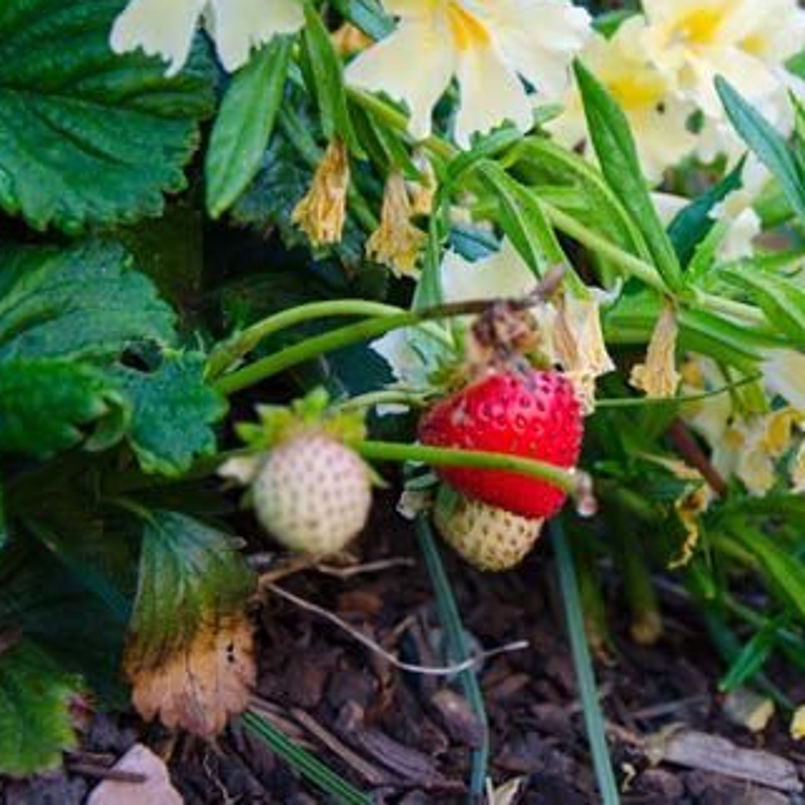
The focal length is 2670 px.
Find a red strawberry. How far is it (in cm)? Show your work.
Location: (510, 432)
Endpoints: (420, 435), (580, 435)
Size in pixels = 580 − 420 = 160 px
True size ≈ 2.5 cm
Distance = focal length × true size / size in pixels = 2670 × 2.5 / 160 = 41.7 cm
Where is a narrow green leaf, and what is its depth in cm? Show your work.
Location: (625, 171)
Endpoints: (578, 63), (675, 287)
Size in pixels = √((675 − 578)² + (287 − 63)²) = 244 px
True size ≈ 4.0 cm
Distance = focal length × true size / size in pixels = 2670 × 4.0 / 244 = 43.8 cm
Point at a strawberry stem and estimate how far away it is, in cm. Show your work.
Location: (470, 460)
Endpoints: (352, 445), (578, 477)
Size in pixels = √((578 − 352)² + (477 − 445)²) = 228 px
True size ≈ 3.3 cm
Distance = focal length × true size / size in pixels = 2670 × 3.3 / 228 = 38.6 cm
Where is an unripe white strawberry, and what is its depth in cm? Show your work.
Location: (312, 495)
Endpoints: (289, 440), (334, 552)
Size in pixels = √((334 − 289)² + (552 − 440)²) = 121 px
True size ≈ 1.7 cm
Distance = focal length × true size / size in pixels = 2670 × 1.7 / 121 = 37.5 cm
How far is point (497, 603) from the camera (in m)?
0.524
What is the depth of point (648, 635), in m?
0.534
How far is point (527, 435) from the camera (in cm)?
41.4
